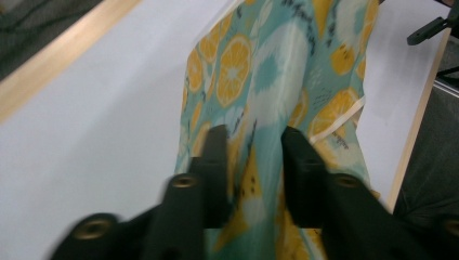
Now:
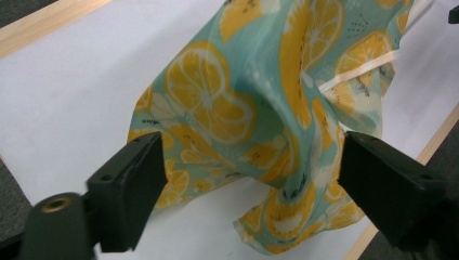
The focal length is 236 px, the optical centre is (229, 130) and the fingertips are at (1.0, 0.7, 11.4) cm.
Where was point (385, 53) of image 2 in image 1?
[353, 104]
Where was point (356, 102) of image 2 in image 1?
[337, 157]
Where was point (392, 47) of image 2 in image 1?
[357, 96]
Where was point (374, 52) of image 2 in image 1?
[342, 107]
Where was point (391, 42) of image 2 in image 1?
[356, 93]
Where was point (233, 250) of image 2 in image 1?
out of view
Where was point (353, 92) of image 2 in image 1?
[332, 147]
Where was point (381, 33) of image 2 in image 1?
[345, 89]
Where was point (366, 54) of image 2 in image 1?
[336, 112]
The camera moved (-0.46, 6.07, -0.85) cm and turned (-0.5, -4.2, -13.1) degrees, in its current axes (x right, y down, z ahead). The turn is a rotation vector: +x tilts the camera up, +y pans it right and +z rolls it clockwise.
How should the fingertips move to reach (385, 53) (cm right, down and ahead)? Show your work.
Same point in image 1: (353, 104)
Lens distortion: small
Without the rotation = (353, 104) rotated by (0.5, 4.2, 13.1) degrees = (379, 133)
Shift in y = 133 - 53 = 80 px
Pixels from centre = 133 - 130 = 3 px
Depth = (focal length * move down - pixels from centre * move ahead) / shift = (236 * 6.07 - 3 * (-0.85)) / 80 = (1432.52 - (-2.55)) / 80 = 1435.07 / 80 = 17.9 cm
Right of the camera: about 12.0 cm
Down from the camera: about -5.9 cm
Offset = (right, down, depth) - fingertips = (12.0, -5.9, 17.9) - (1.0, 0.7, 11.4) = (11.0, -6.6, 6.5) cm
Between the fingers? no
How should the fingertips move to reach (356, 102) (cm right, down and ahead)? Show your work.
Same point in image 1: (337, 157)
Lens distortion: small
Without the rotation = (337, 157) rotated by (0.5, 4.2, 13.1) degrees = (349, 182)
Shift in y = 182 - 102 = 80 px
Pixels from centre = 182 - 130 = 52 px
Depth = (focal length * move down - pixels from centre * move ahead) / shift = (236 * 6.07 - 52 * (-0.85)) / 80 = (1432.52 - (-44.2)) / 80 = 1476.72 / 80 = 18.5 cm
Right of the camera = (x - centre x) * depth / focal length = (356 - 229) * 18.5 / 236 = 10.0 cm
Down from the camera = (y - centre y) * depth / focal length = (102 - 130) * 18.5 / 236 = -2.2 cm
Offset = (right, down, depth) - fingertips = (10.0, -2.2, 18.5) - (1.0, 0.7, 11.4) = (9.0, -2.9, 7.1) cm
Between the fingers? no
